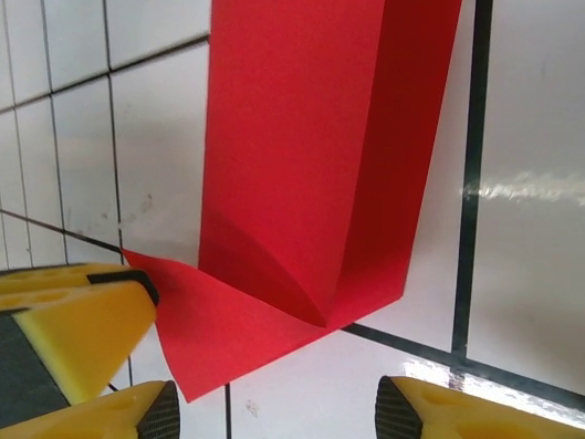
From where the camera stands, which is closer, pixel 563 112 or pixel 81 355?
pixel 563 112

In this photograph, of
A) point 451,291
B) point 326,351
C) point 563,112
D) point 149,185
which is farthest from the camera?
point 149,185

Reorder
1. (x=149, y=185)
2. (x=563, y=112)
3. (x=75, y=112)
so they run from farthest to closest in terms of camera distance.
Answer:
(x=75, y=112) > (x=149, y=185) > (x=563, y=112)

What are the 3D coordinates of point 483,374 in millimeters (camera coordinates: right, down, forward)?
(48, 39, 110)

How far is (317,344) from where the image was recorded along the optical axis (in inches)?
5.86

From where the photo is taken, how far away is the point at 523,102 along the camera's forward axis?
9.9cm

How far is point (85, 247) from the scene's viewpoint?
29.2 centimetres

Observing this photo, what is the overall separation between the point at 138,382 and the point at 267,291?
0.523ft

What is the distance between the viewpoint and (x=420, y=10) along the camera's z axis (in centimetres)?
10.4

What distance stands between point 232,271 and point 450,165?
0.086 m

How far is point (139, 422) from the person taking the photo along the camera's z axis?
6.9 cm

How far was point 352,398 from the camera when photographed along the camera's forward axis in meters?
0.141

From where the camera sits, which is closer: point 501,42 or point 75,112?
point 501,42

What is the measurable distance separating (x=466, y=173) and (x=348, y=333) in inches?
2.41

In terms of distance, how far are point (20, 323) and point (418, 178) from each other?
0.114m

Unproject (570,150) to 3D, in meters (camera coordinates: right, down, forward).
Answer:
(0.057, -0.014, 0.094)

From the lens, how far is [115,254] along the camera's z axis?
25.8cm

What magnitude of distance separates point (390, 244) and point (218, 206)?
7.5 centimetres

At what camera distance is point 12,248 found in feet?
1.444

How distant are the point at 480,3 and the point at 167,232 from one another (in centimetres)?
16.0

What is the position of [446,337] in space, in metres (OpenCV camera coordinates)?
(0.041, 0.031, 0.116)

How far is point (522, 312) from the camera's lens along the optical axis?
4.04 inches

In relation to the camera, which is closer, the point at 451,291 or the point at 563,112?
the point at 563,112
